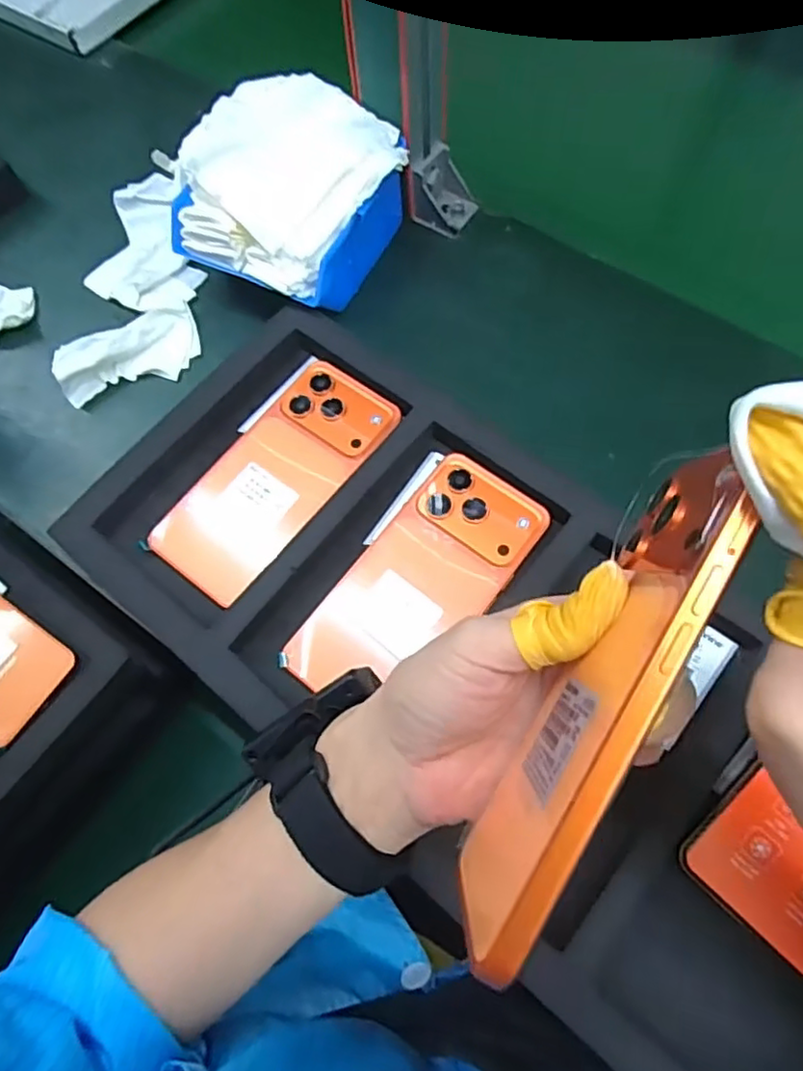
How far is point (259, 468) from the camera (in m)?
0.393
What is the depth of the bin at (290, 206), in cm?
44.7
